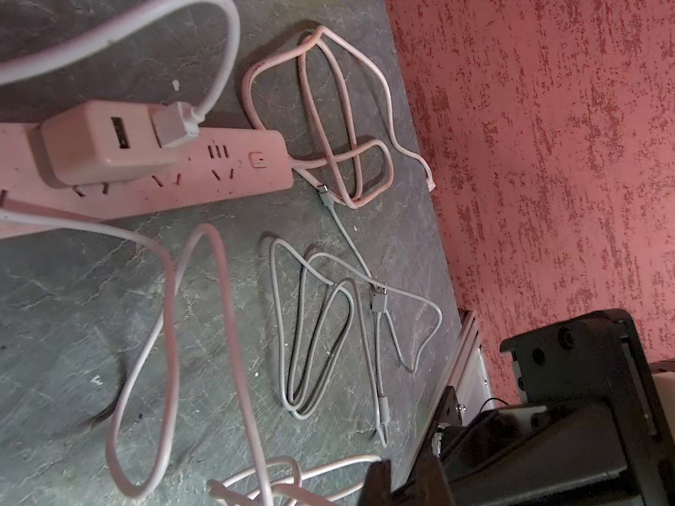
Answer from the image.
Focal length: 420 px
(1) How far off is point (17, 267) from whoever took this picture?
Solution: I'd estimate 22 cm.
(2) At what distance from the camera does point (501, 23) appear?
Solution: Close to 64 cm.
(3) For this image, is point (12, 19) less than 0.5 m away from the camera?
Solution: Yes.
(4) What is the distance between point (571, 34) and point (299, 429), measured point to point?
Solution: Around 65 cm, point to point.
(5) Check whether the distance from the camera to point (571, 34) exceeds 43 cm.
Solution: Yes.
